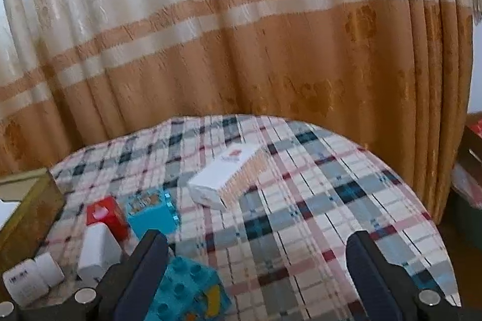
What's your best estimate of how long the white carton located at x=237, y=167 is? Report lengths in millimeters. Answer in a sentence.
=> The overall length of the white carton located at x=237, y=167 works out to 84 mm.
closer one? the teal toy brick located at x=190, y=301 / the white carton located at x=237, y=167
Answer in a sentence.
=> Checking the teal toy brick located at x=190, y=301 against the white carton located at x=237, y=167, the one with less depth is the teal toy brick.
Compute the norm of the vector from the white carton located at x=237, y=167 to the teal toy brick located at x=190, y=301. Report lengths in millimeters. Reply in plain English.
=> Straight-line distance, the white carton located at x=237, y=167 to the teal toy brick located at x=190, y=301: 150 mm.
